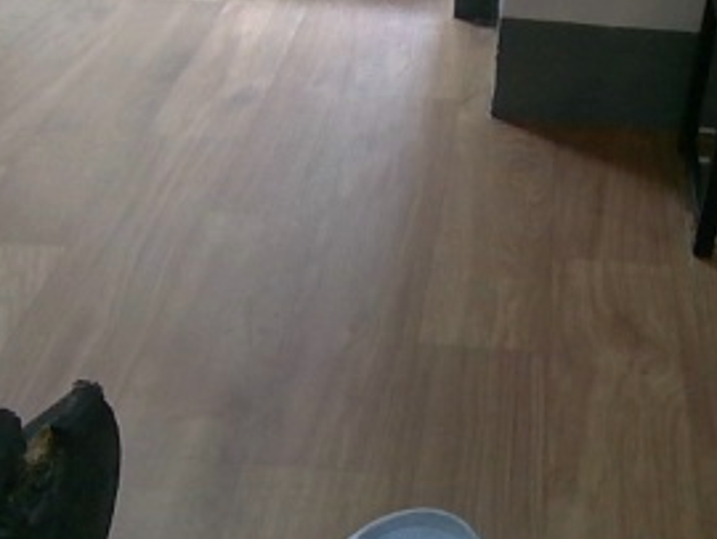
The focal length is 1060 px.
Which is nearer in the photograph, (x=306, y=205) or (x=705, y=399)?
(x=705, y=399)

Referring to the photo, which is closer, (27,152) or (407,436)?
(407,436)

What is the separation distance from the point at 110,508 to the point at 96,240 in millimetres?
868

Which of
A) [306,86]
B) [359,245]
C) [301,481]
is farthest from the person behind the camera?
[306,86]

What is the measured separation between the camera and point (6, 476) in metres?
0.085

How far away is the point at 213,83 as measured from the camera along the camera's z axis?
116.8cm

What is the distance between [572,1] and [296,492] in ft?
1.837

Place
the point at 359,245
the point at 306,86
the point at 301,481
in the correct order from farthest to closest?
the point at 306,86, the point at 359,245, the point at 301,481

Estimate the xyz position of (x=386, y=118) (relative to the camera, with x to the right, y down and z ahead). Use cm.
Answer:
(3.0, -15.8, 109.9)

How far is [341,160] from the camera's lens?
1.040 meters

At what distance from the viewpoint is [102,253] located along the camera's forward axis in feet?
3.043

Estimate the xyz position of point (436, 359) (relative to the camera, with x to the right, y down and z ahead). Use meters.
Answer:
(0.061, 0.068, 0.812)

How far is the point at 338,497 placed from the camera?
28.17 inches

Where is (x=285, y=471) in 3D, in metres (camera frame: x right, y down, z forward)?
(-0.048, 0.135, 0.733)

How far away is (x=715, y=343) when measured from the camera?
0.814 m

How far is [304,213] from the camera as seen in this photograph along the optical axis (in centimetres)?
96.6

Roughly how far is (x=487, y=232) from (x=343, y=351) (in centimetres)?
19.5

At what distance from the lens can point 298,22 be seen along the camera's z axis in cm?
129.0

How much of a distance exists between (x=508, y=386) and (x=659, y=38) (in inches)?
17.20

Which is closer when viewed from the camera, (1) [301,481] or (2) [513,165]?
(1) [301,481]

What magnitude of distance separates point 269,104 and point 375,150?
0.480ft

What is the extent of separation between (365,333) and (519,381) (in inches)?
5.00

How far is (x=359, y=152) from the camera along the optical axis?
1048 millimetres
